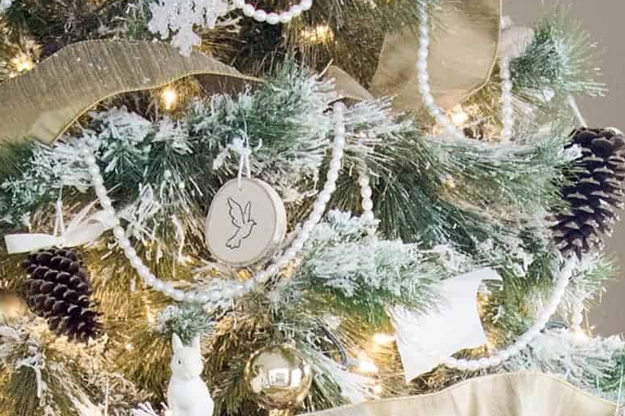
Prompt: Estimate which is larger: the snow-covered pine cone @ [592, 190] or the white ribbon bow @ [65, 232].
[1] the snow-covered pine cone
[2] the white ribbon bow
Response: 1

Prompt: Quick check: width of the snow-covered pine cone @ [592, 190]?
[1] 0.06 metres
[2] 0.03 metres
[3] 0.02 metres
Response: 1

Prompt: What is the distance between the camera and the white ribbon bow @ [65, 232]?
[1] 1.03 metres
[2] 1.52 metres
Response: 2

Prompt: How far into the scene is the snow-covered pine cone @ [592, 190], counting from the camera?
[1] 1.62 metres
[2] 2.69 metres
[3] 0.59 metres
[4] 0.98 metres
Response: 1

